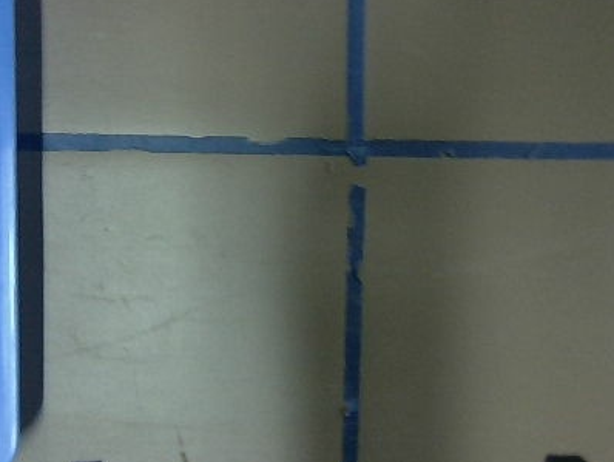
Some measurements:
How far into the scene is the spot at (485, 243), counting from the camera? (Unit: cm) 43.1 cm
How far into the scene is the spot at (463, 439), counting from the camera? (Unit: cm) 45.3 cm
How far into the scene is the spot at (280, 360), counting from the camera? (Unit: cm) 43.6 cm
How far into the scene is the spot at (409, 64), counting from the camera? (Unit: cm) 40.8 cm
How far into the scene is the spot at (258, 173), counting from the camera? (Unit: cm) 41.4 cm
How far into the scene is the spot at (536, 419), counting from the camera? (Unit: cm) 45.4 cm
